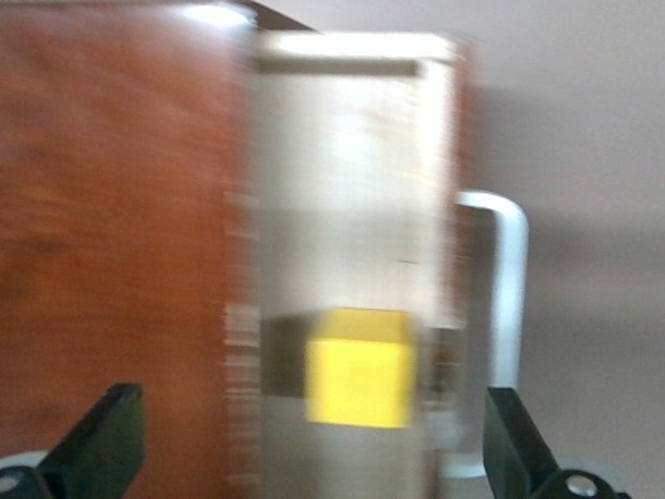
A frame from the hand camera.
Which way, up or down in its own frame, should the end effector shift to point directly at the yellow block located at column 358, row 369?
down
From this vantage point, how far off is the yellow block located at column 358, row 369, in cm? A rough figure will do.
31
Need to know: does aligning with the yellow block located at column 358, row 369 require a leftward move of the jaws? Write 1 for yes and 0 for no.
0
